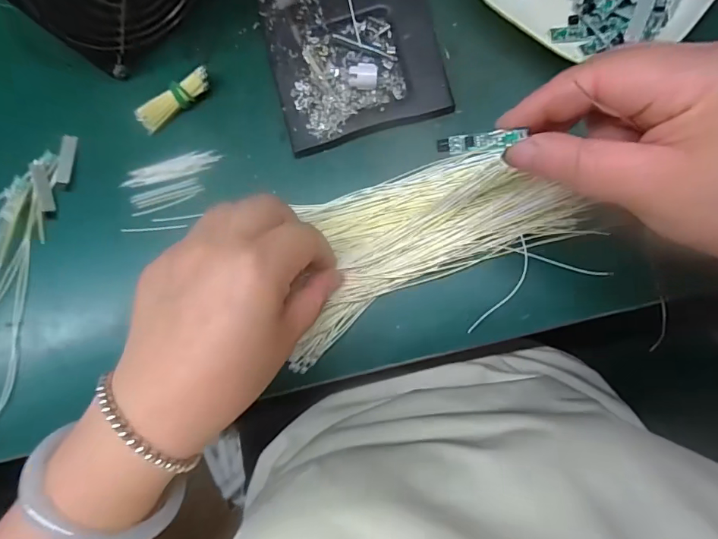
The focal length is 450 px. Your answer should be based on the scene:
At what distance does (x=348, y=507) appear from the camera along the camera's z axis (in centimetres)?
21.2

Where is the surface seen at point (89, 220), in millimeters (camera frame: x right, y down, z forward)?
(-181, -33, 301)

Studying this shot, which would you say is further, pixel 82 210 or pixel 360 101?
pixel 82 210

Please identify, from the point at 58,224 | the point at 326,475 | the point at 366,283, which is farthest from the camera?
the point at 58,224

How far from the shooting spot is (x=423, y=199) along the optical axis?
265 mm

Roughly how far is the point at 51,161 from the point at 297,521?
0.270 meters

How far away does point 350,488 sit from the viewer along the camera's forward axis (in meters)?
0.223

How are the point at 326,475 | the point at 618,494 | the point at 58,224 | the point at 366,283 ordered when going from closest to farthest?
the point at 618,494 → the point at 326,475 → the point at 366,283 → the point at 58,224

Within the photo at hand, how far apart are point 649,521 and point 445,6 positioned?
0.282 meters

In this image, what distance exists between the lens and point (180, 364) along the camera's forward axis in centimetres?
18.1

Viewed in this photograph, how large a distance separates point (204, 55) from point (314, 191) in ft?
0.366

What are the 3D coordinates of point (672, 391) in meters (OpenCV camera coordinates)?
(0.408, 0.159, 0.585)

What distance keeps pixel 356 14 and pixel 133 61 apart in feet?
0.469

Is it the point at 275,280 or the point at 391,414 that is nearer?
the point at 275,280

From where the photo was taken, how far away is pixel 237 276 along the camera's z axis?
18.7 cm

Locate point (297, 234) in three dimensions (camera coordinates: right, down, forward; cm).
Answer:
(-3.0, -1.7, 21.6)

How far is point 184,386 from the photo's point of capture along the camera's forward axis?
18.2 cm

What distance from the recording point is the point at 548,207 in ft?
0.831

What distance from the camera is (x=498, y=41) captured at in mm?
269

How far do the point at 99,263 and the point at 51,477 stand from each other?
15.6cm

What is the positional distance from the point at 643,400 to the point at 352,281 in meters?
0.543

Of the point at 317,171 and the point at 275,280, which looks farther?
the point at 317,171

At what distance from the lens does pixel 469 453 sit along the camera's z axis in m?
0.222
